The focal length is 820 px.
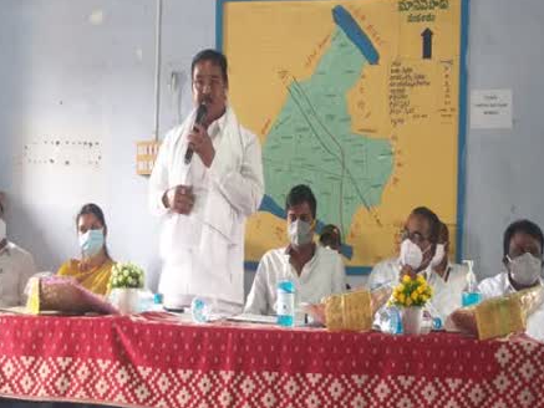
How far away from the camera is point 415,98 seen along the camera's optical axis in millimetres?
4864

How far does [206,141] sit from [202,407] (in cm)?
104

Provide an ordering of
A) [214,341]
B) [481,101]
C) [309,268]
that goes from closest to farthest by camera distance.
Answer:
[214,341] → [309,268] → [481,101]

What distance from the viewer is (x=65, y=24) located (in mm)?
5436

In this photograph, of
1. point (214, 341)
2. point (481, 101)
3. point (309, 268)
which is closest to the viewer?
point (214, 341)

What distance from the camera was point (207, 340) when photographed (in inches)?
91.5

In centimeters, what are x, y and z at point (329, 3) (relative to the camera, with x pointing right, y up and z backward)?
(35, 121, -500)

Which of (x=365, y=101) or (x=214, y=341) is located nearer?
(x=214, y=341)

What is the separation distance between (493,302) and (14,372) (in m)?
1.39

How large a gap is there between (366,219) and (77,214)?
72.3 inches

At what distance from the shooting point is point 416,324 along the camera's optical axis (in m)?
2.34

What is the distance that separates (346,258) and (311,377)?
269 centimetres

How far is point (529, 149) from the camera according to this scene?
476 cm

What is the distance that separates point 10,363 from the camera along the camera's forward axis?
2418 millimetres

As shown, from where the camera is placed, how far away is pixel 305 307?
2.62 metres

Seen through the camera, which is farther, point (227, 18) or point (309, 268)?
point (227, 18)

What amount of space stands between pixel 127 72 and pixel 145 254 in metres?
1.18

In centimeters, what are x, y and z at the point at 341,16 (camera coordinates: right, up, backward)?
(42, 113, -498)

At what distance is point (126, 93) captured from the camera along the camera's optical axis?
5.32 metres

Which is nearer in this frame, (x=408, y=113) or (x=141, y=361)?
(x=141, y=361)

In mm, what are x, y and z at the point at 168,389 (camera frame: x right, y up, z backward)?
(-291, -525, -2320)

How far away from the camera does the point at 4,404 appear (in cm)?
244

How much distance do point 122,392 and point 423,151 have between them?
9.70ft
